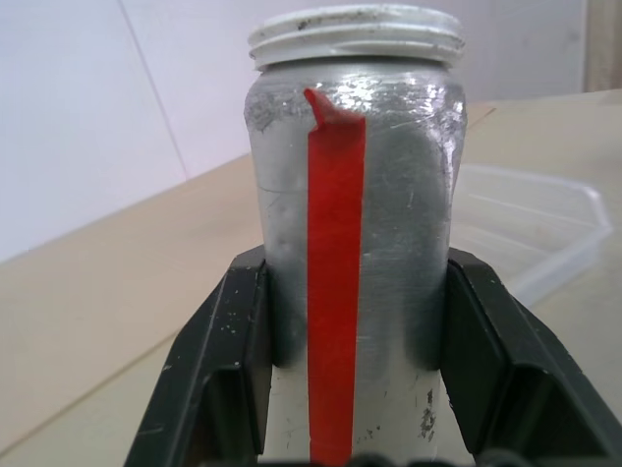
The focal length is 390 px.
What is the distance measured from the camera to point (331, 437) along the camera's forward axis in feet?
0.262

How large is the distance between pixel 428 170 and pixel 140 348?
237 mm

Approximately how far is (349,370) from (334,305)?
14mm

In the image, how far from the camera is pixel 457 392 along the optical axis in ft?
0.246

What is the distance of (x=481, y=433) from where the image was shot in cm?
6.6

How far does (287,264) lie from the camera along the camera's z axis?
7.3cm

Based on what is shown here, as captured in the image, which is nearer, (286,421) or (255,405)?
(255,405)

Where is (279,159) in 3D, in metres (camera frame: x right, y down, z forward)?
(-0.005, -0.013, 0.068)

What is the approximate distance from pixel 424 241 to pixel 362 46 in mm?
34

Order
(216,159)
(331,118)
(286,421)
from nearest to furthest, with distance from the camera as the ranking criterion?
(331,118)
(286,421)
(216,159)

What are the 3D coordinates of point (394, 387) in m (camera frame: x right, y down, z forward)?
(0.017, 0.031, 0.078)

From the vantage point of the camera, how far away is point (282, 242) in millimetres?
72

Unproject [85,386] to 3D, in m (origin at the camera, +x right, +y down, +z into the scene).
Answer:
(-0.130, 0.089, 0.222)

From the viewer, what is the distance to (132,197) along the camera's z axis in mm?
604

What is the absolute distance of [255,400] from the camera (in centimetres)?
6.4

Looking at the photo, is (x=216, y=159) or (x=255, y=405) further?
(x=216, y=159)

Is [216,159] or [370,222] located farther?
[216,159]

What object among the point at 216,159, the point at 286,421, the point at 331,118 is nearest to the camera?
the point at 331,118

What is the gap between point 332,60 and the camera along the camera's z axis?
0.063 metres

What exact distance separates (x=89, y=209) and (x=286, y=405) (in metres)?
0.579

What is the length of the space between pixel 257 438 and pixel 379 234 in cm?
4.1

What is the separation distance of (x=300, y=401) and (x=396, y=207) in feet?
0.152

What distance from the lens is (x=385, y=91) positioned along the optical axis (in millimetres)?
62
